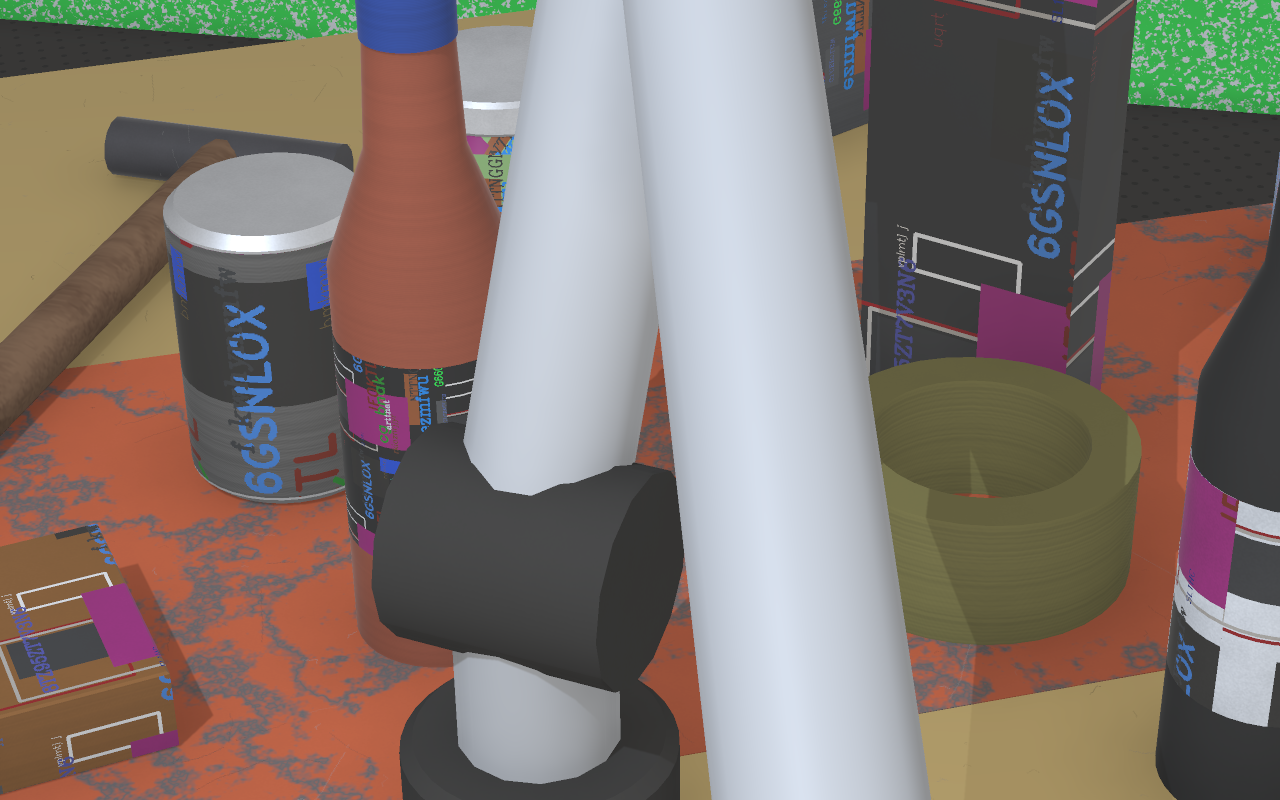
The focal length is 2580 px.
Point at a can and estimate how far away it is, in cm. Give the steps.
Position in the image: (259, 322)
Opposite edges: (249, 499), (259, 154)
Size in the image = sqrt((259 - 249)^2 + (499 - 154)^2) = 345 px
Actual size: about 12.5 cm
Depth = focal length * actual size / size in the image = 2580 * 12.5 / 345 = 93.5 cm
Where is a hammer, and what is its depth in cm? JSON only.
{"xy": [126, 248], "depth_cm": 106.3}
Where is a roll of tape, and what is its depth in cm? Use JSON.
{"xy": [1005, 542], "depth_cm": 84.2}
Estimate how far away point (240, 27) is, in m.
3.628
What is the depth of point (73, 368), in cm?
102.7
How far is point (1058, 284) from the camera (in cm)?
93.2
